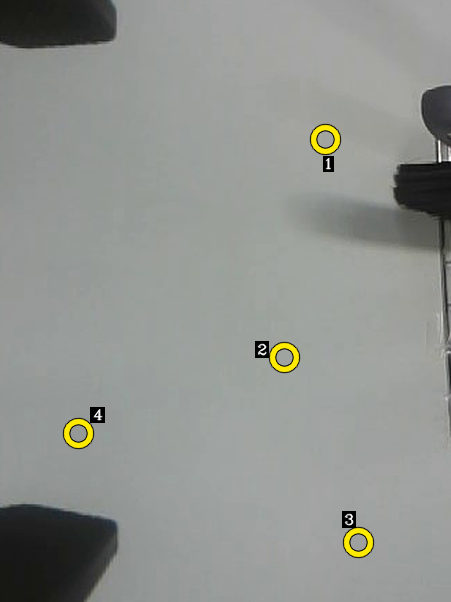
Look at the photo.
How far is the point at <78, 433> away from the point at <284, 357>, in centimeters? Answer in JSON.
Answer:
{"result_cm": 15}
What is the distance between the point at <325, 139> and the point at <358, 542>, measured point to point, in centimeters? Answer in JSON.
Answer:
{"result_cm": 29}
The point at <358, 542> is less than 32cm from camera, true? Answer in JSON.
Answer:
{"result": false}
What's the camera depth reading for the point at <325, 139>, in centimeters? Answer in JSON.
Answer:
{"result_cm": 50}
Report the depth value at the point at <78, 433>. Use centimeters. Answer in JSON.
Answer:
{"result_cm": 37}
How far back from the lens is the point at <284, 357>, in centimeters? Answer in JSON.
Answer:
{"result_cm": 46}
